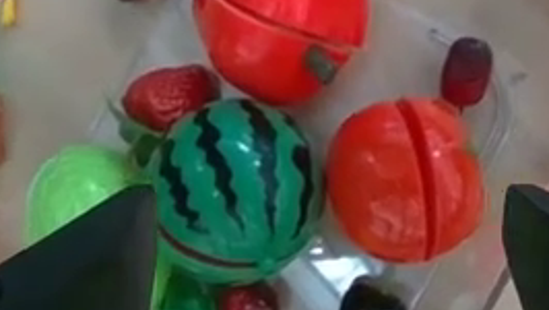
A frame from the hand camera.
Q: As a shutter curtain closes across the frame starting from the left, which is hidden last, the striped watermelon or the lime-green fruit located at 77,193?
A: the striped watermelon
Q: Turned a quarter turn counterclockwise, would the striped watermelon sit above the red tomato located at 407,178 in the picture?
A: no
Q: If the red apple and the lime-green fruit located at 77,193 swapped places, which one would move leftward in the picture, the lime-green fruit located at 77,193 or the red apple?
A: the red apple
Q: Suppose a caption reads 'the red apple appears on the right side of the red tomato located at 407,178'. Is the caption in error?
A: yes
